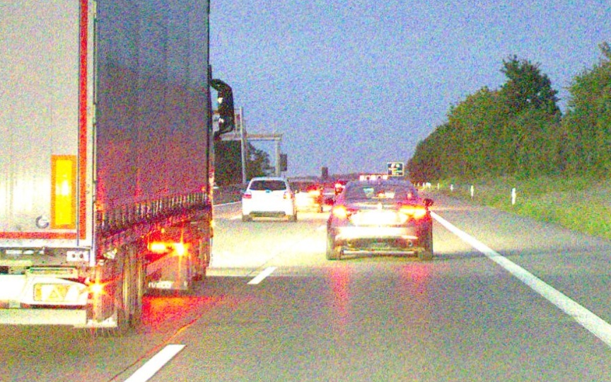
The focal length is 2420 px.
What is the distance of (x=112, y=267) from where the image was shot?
65.6ft

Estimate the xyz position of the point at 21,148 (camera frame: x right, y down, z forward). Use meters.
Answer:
(-2.05, -0.31, 17.57)

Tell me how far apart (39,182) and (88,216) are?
0.48 meters

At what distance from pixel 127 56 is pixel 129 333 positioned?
2.54m

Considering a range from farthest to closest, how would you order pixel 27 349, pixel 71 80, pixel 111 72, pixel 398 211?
pixel 398 211 > pixel 27 349 > pixel 111 72 > pixel 71 80

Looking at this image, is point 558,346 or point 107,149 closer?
point 107,149

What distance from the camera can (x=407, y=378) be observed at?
18.0 metres

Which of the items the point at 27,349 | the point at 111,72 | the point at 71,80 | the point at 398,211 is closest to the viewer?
the point at 71,80

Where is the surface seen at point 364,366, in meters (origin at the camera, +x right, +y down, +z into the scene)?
(0.46, 1.36, 18.98)

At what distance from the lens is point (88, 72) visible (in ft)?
57.1

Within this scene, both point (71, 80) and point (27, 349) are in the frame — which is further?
point (27, 349)

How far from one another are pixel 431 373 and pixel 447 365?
2.57 ft

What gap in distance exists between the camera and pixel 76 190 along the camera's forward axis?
17.6 meters

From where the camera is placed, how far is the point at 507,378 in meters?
17.8

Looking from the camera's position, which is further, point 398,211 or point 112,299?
point 398,211

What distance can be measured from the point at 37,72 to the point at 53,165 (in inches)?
26.6

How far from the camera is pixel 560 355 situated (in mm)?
19819

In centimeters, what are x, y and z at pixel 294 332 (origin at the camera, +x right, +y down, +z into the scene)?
(-10, 131, 2263)

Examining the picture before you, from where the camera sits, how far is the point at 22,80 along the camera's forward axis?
17.6 m

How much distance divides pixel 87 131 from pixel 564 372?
4.03 metres

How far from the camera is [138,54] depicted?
20.8m

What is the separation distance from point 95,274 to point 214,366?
1.58m

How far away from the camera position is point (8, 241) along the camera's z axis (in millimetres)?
17551
